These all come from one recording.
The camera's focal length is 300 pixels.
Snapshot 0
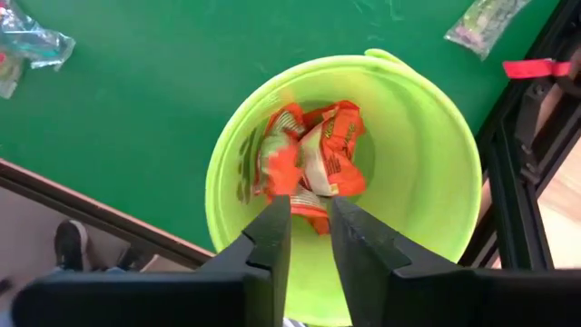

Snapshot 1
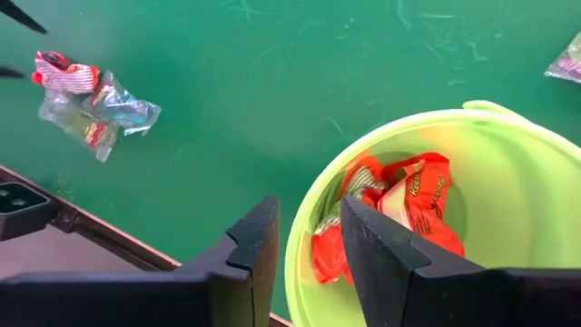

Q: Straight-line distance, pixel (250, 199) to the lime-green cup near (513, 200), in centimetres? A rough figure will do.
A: I get 19 cm.
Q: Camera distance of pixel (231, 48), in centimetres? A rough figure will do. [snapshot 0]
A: I'd say 25 cm.
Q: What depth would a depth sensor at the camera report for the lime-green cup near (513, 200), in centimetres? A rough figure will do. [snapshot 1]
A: About 18 cm.
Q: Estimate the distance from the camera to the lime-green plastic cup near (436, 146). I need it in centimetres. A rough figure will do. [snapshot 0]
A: 18 cm.
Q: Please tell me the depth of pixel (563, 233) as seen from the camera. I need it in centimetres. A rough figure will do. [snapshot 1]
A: The depth is 15 cm.
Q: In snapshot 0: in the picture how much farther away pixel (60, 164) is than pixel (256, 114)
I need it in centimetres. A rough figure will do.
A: Depth difference is 8 cm.
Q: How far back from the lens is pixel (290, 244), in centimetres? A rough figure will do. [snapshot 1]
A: That's 14 cm.
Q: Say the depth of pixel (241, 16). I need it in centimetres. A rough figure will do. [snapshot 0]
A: Maybe 24 cm.
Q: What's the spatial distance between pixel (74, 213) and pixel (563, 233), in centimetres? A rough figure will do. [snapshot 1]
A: 37 cm or so.
